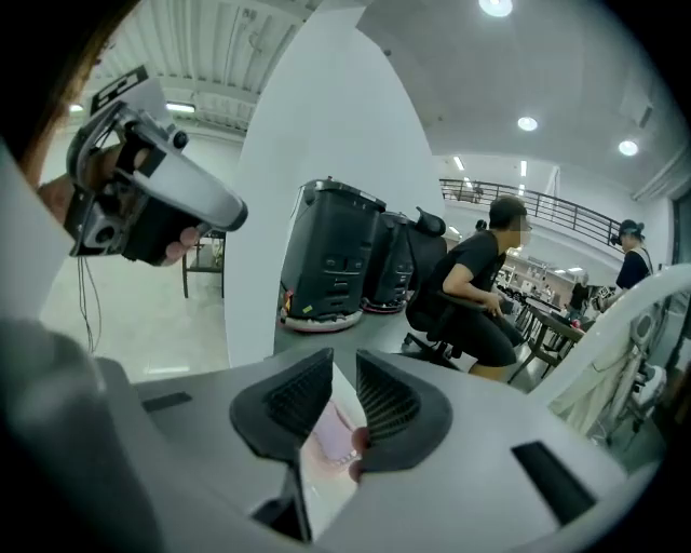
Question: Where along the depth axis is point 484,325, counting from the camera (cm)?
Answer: 58 cm.

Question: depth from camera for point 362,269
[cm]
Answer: 120 cm.

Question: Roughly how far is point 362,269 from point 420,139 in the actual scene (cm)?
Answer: 255 cm.

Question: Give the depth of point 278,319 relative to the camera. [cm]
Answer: 112 cm.

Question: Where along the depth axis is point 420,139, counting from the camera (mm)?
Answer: 2067 mm.

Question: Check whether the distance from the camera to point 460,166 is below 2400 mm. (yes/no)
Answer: No.

